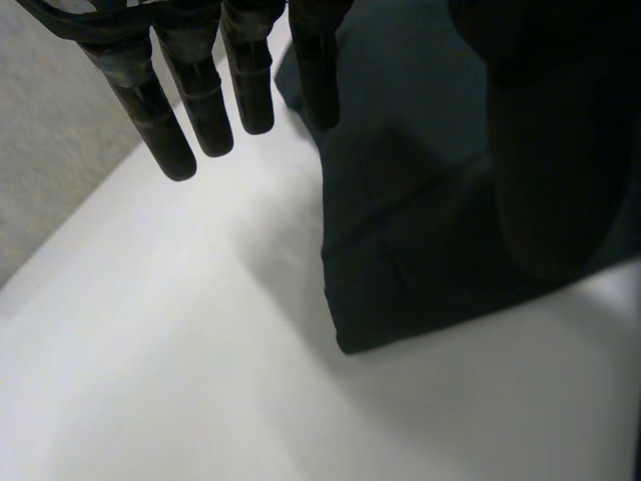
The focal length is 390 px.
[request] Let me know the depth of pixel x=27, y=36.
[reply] Estimated at 458 mm.
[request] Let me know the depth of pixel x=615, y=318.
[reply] Estimated at 117 mm.
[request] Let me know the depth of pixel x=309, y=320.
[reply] Estimated at 178 mm.
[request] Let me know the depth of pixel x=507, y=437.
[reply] Estimated at 113 mm.
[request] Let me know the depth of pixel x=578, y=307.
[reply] Estimated at 123 mm.
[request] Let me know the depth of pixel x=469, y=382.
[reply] Estimated at 126 mm.
